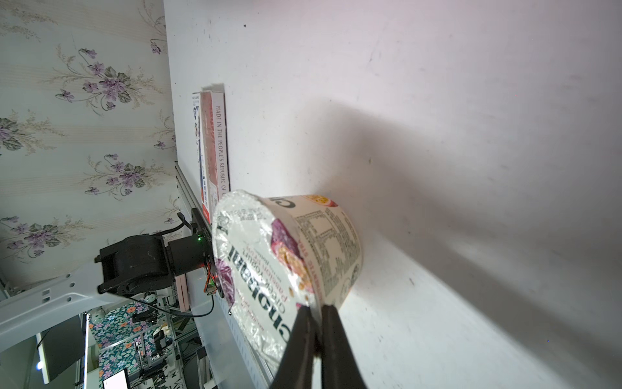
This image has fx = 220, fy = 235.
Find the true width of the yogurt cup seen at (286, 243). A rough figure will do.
Around 9 cm
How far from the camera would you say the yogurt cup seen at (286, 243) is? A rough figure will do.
Around 9 cm
